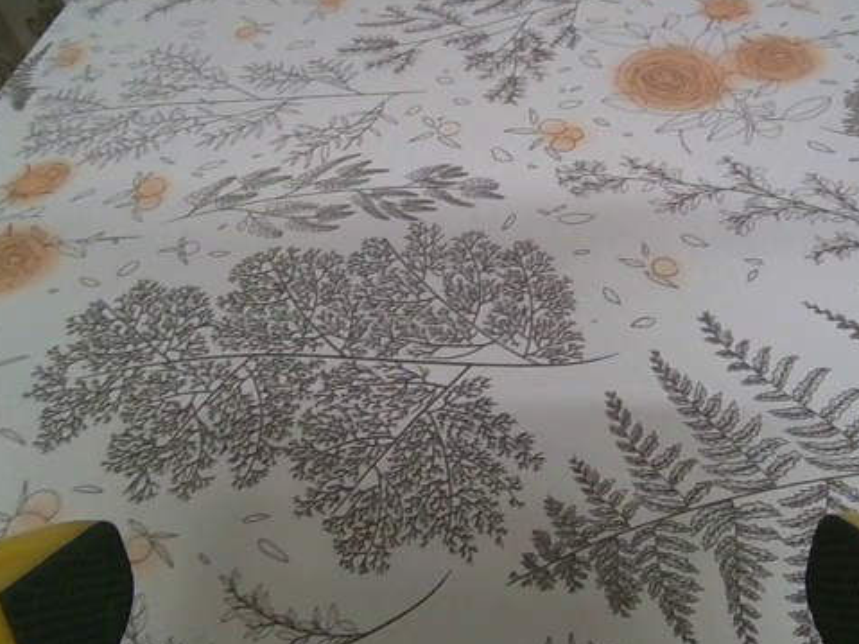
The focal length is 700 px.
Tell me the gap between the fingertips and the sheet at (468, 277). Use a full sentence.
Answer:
Measured from the fingertips, the sheet at (468, 277) is 0.123 m away.
